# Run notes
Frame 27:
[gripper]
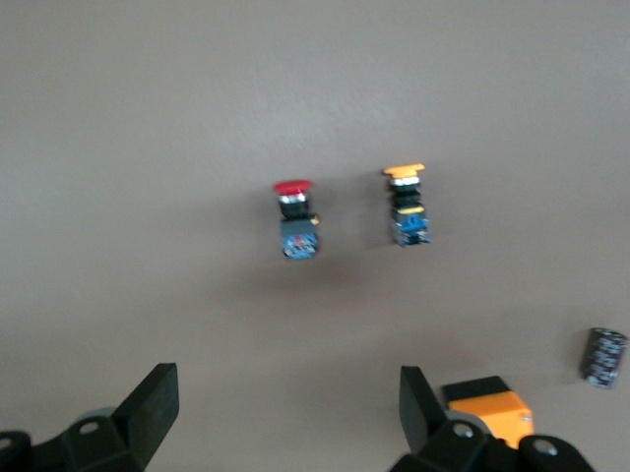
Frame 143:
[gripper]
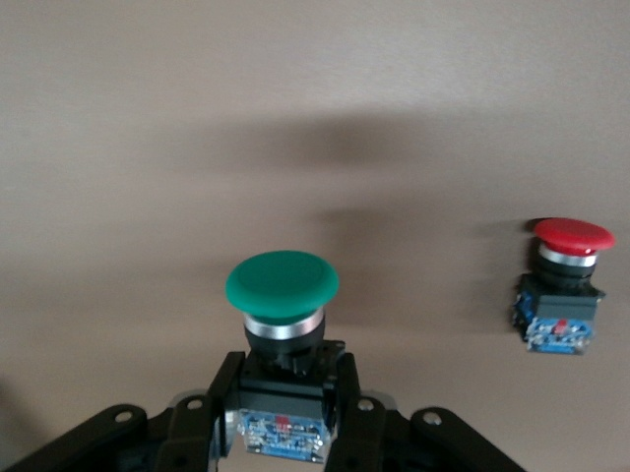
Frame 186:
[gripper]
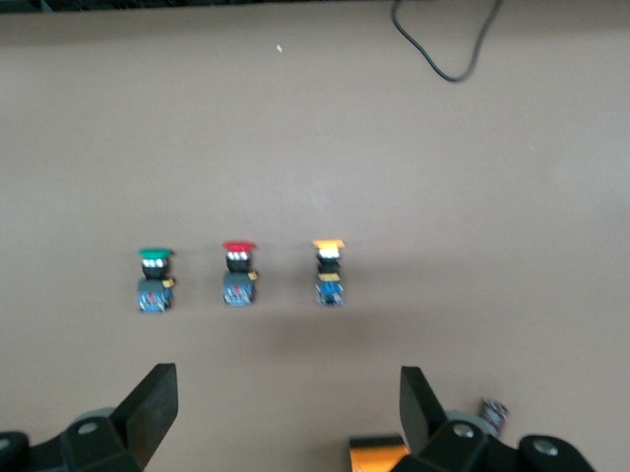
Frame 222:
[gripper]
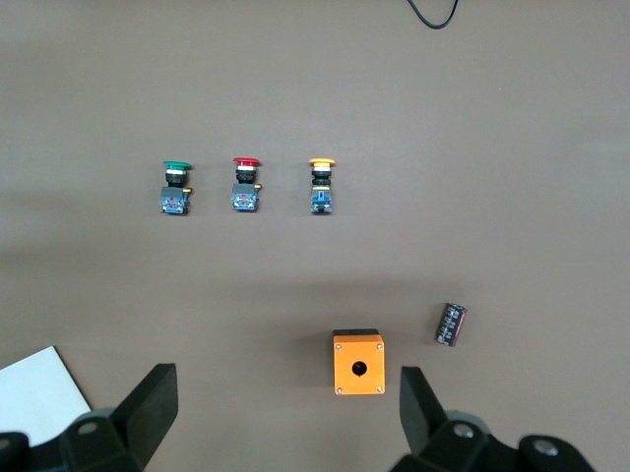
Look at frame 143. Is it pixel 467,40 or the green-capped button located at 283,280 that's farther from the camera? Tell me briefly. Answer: My answer is pixel 467,40.
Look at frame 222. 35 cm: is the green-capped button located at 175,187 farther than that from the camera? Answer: yep
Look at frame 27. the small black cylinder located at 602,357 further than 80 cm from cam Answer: nope
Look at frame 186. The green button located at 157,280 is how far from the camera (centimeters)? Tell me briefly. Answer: Looks like 47.8 cm.
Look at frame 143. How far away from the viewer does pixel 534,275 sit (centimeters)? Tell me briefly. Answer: Depth: 23.8 cm.
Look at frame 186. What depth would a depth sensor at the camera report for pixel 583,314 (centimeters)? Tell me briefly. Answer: Its depth is about 50.0 cm.
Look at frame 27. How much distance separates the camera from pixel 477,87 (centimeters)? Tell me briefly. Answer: Roughly 38.2 cm from the viewpoint.
